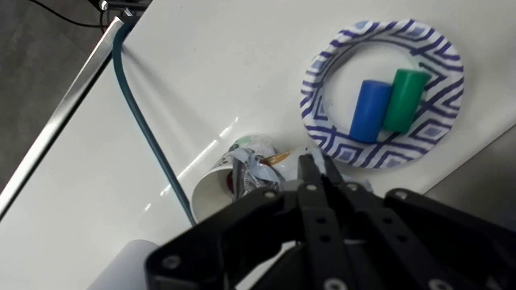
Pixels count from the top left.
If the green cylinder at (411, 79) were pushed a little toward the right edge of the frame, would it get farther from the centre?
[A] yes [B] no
A
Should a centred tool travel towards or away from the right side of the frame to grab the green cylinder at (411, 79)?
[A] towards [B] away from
A
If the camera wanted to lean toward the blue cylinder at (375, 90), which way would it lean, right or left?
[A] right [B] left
A
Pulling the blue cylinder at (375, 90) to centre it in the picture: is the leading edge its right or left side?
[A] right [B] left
B
